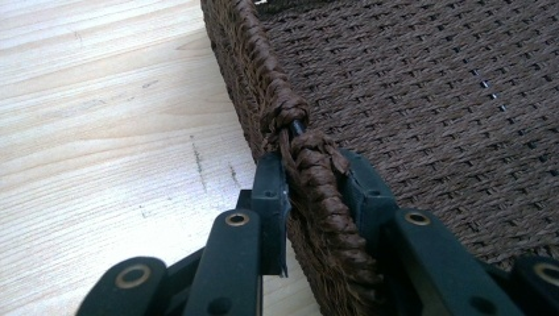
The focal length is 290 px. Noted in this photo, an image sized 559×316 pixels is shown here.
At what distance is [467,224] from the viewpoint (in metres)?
0.178

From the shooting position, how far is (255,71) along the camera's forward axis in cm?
11.1

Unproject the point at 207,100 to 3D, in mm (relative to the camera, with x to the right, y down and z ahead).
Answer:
(-55, -44, 218)

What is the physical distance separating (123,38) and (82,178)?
4.78 inches

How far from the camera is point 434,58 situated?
22.3cm

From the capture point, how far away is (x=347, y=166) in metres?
0.088

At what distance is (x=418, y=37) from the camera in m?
0.231

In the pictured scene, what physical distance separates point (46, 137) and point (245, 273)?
0.222 m

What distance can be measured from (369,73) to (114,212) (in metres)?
0.206

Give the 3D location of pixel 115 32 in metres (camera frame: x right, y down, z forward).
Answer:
(-0.138, -0.106, 0.239)

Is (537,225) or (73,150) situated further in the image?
(73,150)

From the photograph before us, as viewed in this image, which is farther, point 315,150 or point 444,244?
point 315,150

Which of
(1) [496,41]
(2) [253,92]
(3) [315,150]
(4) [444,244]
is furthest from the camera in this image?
(1) [496,41]

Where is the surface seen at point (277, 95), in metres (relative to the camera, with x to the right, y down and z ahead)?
(-0.001, -0.021, 0.094)

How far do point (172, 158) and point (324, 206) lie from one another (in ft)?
0.496

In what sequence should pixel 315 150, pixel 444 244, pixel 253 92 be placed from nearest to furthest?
pixel 444 244 → pixel 315 150 → pixel 253 92

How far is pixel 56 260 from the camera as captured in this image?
176mm

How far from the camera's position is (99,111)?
0.213 m

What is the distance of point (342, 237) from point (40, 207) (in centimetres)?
20.7

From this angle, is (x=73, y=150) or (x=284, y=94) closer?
(x=284, y=94)

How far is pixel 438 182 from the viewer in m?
0.188

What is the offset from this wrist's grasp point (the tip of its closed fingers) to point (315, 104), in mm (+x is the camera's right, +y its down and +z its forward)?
(16, -46, 92)

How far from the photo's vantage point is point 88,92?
218 millimetres

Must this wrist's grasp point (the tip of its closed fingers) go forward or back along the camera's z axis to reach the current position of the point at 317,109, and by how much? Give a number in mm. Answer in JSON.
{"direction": "forward", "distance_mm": 90}

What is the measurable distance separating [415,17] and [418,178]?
5.60 inches

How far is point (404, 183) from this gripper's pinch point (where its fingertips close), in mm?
102

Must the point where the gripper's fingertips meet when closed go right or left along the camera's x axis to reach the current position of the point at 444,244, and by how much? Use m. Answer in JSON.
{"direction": "right", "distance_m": 0.027}
